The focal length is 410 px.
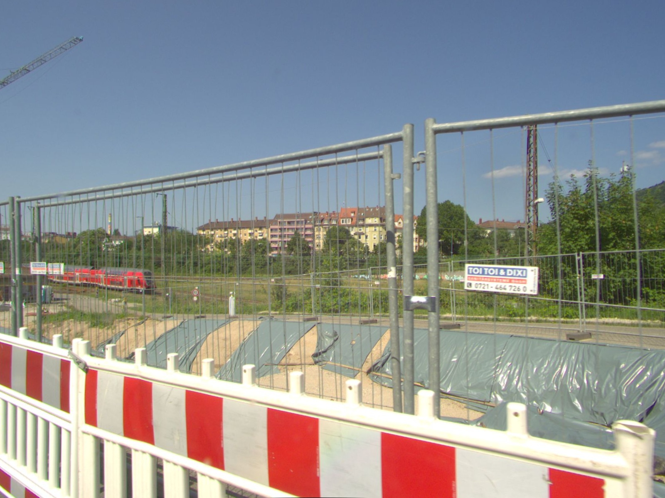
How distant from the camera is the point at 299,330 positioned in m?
15.9

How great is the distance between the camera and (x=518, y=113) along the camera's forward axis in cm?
130

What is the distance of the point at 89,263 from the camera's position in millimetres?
2751

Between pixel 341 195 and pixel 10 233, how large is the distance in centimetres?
303

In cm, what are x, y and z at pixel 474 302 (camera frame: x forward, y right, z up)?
(1838, 626, -231)

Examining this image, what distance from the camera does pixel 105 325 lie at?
25471 millimetres

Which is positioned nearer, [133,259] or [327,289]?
[133,259]

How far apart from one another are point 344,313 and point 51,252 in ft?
64.7

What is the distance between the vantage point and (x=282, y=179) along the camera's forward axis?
2.20m

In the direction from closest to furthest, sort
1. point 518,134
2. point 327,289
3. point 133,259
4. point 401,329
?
1. point 518,134
2. point 133,259
3. point 401,329
4. point 327,289

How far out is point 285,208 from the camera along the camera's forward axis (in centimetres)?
192

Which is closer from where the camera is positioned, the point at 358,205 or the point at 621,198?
the point at 358,205

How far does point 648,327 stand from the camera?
12.0 meters

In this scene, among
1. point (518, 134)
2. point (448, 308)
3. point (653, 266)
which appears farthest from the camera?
point (448, 308)

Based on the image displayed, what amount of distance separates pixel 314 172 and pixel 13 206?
2780 mm

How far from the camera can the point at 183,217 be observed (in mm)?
2632

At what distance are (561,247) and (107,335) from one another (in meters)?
23.6

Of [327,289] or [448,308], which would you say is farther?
[327,289]

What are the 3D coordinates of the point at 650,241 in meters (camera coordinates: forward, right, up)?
(14.92, 11.15, 0.25)

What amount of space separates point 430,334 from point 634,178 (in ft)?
34.0

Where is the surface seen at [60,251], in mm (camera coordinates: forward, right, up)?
(3293, -2265, -23)

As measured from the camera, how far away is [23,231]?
322 centimetres

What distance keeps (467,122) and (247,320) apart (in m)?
19.1
